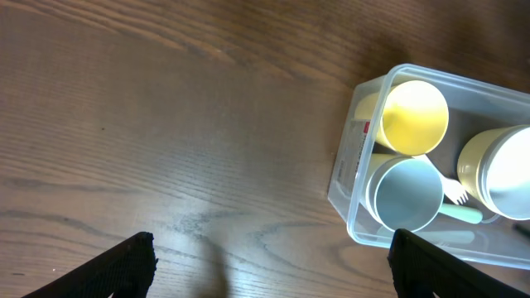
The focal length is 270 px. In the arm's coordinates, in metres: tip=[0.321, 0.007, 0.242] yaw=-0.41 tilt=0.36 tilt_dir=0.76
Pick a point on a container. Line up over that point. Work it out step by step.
Container: pixel (486, 114)
Where the gripper would land: (236, 150)
Offset right in the image ≈ 0.351 m
Offset up in the image ≈ 0.049 m
Image right, in the arm's axes = (cos(yaw), sin(yaw)) = (cos(-0.41), sin(-0.41)) = (0.917, -0.399)
Image up, in the arm's axes = (-sin(yaw), cos(yaw)) = (0.399, 0.917)
Move = offset right × image right + offset up × image up = 0.351 × (0.917, -0.399) + 0.049 × (0.399, 0.917) = (0.341, -0.095) m
New position = tip + move = (0.321, 0.007) + (0.341, -0.095) = (0.662, -0.088) m
Distance to move = √(0.341² + (-0.095)²) = 0.354 m
Already lined up (within 0.02 m)? 0.354 ≥ 0.02, so no
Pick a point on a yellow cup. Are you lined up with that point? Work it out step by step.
Yellow cup: pixel (415, 119)
Where the gripper would land: (236, 150)
Offset right in the image ≈ 0.202 m
Offset up in the image ≈ 0.042 m
Image right, in the arm's axes = (cos(yaw), sin(yaw)) = (cos(-0.41), sin(-0.41)) = (0.917, -0.399)
Image up, in the arm's axes = (-sin(yaw), cos(yaw)) = (0.399, 0.917)
Move = offset right × image right + offset up × image up = 0.202 × (0.917, -0.399) + 0.042 × (0.399, 0.917) = (0.202, -0.042) m
New position = tip + move = (0.321, 0.007) + (0.202, -0.042) = (0.523, -0.035) m
Distance to move = √(0.202² + (-0.042)²) = 0.206 m
Lined up (within 0.02 m)? 0.206 ≥ 0.02, so no
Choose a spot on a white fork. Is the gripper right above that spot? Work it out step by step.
White fork: pixel (453, 187)
Where the gripper would land: (236, 150)
Offset right in the image ≈ 0.309 m
Offset up in the image ≈ -0.056 m
Image right, in the arm's axes = (cos(yaw), sin(yaw)) = (cos(-0.41), sin(-0.41)) = (0.917, -0.399)
Image up, in the arm's axes = (-sin(yaw), cos(yaw)) = (0.399, 0.917)
Move = offset right × image right + offset up × image up = 0.309 × (0.917, -0.399) + (-0.056) × (0.399, 0.917) = (0.261, -0.175) m
New position = tip + move = (0.321, 0.007) + (0.261, -0.175) = (0.582, -0.168) m
Distance to move = √(0.261² + (-0.175)²) = 0.314 m
Lined up (within 0.02 m)? 0.314 ≥ 0.02, so no
